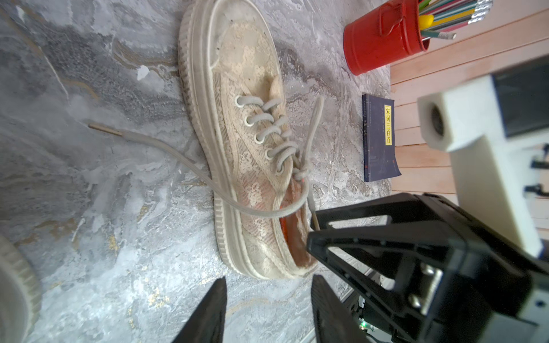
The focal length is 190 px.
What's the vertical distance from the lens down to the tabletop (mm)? 182 millimeters.
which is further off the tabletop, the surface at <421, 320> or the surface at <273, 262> The surface at <421, 320>.
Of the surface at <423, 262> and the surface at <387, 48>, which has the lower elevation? The surface at <387, 48>.
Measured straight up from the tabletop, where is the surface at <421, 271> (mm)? 158 millimeters.
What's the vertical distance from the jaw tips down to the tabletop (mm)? 111 millimeters.
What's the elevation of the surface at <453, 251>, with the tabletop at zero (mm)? 171 millimeters.
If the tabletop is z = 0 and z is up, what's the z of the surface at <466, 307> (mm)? 176 millimeters.
